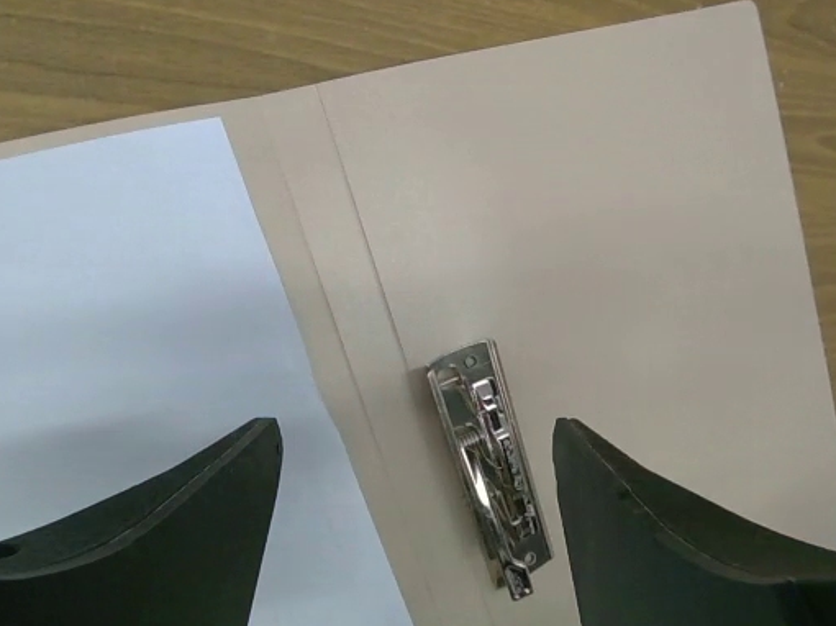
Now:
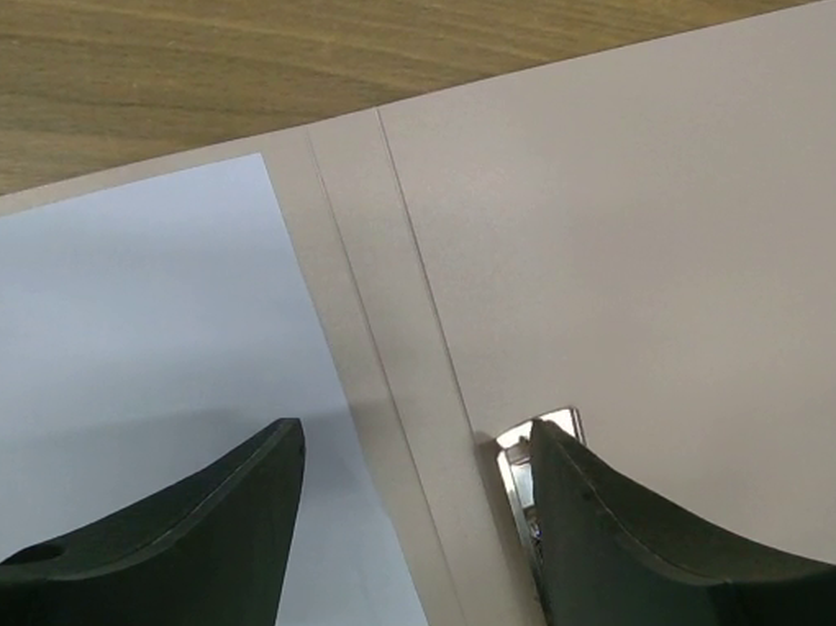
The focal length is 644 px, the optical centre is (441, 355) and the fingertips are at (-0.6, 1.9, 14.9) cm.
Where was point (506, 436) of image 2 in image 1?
[435, 362]
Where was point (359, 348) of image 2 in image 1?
[311, 295]
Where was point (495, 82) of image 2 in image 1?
[413, 68]
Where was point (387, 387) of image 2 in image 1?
[336, 330]
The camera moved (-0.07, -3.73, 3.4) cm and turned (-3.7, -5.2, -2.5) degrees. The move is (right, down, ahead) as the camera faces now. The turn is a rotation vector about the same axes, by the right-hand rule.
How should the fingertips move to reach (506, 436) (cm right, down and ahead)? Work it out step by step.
In image 1: (435, 362)
Lens distortion: small
Without the rotation = (435, 362) rotated by (3.7, 5.2, 2.5) degrees = (494, 321)
Shift in y = 321 − 436 = -115 px
Pixels from centre = 321 − 355 = -34 px
Depth = (focal length × move down − pixels from centre × move ahead) / shift = (644 × (-3.73) − (-34) × 3.4) / (-115) = (-2402.12 − (-115.6)) / (-115) = -2286.52 / (-115) = 19.9 cm
Right of the camera = (x − centre x) × depth / focal length = (506 − 441) × 19.9 / 644 = 2.0 cm
Down from the camera = (y − centre y) × depth / focal length = (436 − 355) × 19.9 / 644 = 2.5 cm
Offset = (right, down, depth) − fingertips = (2.0, 2.5, 19.9) − (-0.6, 1.9, 14.9) = (2.6, 0.6, 5.0) cm
Would closing now pinch that exact spot? no
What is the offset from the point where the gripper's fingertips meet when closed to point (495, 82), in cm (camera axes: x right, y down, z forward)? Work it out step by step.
In image 1: (413, 68)
Lens distortion: small
Without the rotation = (413, 68) rotated by (3.7, 5.2, 2.5) degrees = (485, 17)
Shift in y = 17 − 82 = -65 px
Pixels from centre = 17 − 355 = -338 px
Depth = (focal length × move down − pixels from centre × move ahead) / shift = (644 × (-3.73) − (-338) × 3.4) / (-65) = (-2402.12 − (-1149.2)) / (-65) = -1252.92 / (-65) = 19.3 cm
Right of the camera = (x − centre x) × depth / focal length = (495 − 441) × 19.3 / 644 = 1.6 cm
Down from the camera = (y − centre y) × depth / focal length = (82 − 355) × 19.3 / 644 = -8.2 cm
Offset = (right, down, depth) − fingertips = (1.6, -8.2, 19.3) − (-0.6, 1.9, 14.9) = (2.2, -10.1, 4.4) cm
Would closing now pinch that exact spot? no
